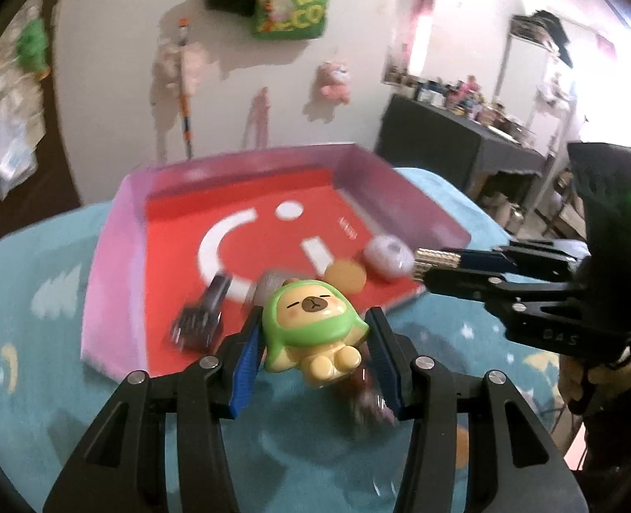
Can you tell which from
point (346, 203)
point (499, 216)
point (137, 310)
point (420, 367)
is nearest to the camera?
point (420, 367)

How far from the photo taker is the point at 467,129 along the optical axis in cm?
90.5

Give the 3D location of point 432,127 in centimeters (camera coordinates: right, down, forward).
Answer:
(60.4, -65.7, 108.2)

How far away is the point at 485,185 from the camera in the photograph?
1819mm

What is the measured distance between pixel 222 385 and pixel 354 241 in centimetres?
23.3

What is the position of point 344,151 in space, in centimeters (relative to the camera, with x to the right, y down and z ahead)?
(4.2, -15.1, 34.2)

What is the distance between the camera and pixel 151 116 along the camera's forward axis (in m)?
0.865

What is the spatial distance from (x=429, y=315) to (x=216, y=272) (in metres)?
0.209

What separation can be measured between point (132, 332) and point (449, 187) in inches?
21.34

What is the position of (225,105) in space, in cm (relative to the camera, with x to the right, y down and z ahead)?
(-42.9, -71.1, 99.7)

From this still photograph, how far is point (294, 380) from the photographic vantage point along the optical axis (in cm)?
17.0

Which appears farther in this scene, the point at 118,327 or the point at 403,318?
the point at 403,318

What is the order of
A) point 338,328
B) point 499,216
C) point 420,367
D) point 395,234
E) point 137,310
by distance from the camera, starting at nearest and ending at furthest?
1. point 420,367
2. point 338,328
3. point 137,310
4. point 395,234
5. point 499,216

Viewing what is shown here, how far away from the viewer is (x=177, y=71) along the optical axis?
713mm

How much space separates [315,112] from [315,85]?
0.517ft

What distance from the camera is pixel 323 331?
0.093m

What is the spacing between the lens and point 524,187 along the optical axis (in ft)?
4.914

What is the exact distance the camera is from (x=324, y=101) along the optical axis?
118.2 cm

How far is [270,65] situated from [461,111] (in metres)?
1.225

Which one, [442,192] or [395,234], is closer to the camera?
[395,234]

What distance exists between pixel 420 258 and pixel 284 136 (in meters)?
1.285

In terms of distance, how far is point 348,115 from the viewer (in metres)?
1.295

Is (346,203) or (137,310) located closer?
(137,310)
